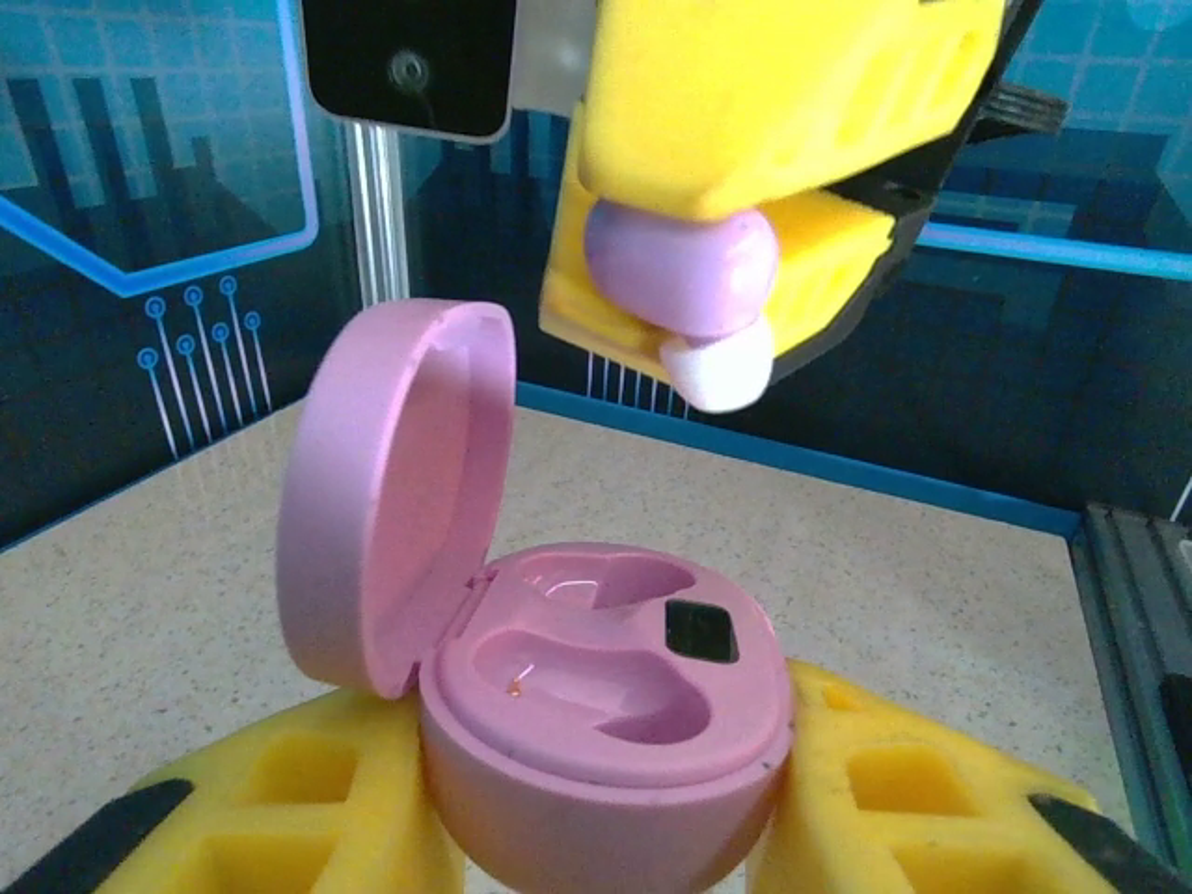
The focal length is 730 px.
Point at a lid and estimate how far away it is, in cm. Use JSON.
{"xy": [392, 600], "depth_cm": 7.5}
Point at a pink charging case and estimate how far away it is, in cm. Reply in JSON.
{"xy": [602, 684], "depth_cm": 7.6}
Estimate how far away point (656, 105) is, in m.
0.068
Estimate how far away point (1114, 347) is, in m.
0.564
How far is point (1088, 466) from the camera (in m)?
0.607
